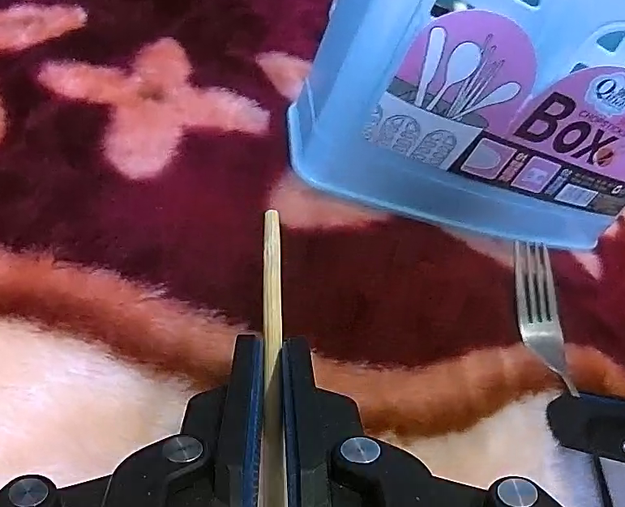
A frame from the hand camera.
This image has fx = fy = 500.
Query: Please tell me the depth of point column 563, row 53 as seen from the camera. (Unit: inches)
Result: 6.0 inches.
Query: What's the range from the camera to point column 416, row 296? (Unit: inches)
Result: 7.1 inches.
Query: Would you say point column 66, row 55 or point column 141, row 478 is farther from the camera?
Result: Point column 66, row 55.
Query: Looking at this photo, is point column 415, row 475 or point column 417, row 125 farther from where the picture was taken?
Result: Point column 417, row 125.
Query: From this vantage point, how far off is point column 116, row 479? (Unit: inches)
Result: 2.7 inches.
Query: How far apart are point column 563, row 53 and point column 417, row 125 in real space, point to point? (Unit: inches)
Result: 2.5 inches.
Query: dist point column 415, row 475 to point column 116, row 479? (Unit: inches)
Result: 1.9 inches.
